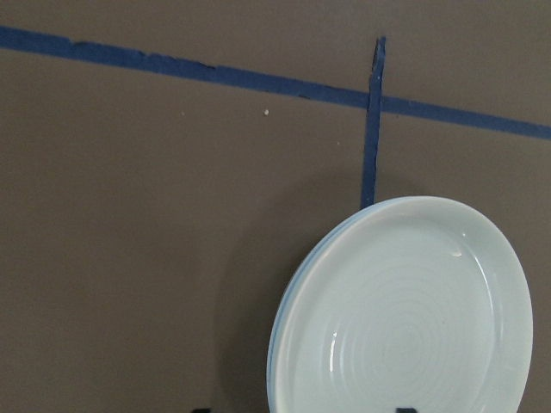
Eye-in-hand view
Which object lies further away from the lens, pixel 62,30 or pixel 523,399?

Pixel 523,399.

What is the true 3D distance from pixel 546,318 to pixel 240,323, in metres? Round it.

About 0.24 metres.

From the camera, how far is pixel 294,90, in metres? Round it.

About 0.23 metres.

So how far away from us is pixel 240,323 in this picture, in metres? Round it.

About 0.23 metres.

Depth check: which is nearer the camera, pixel 212,267 or pixel 546,318?

Pixel 212,267.

Taking depth into account, what's the distance between pixel 62,30 and pixel 523,399, in metres? Round it.

About 0.38 metres.

What depth does the camera see pixel 354,321 at, in metres? Round it.

About 0.24 metres.

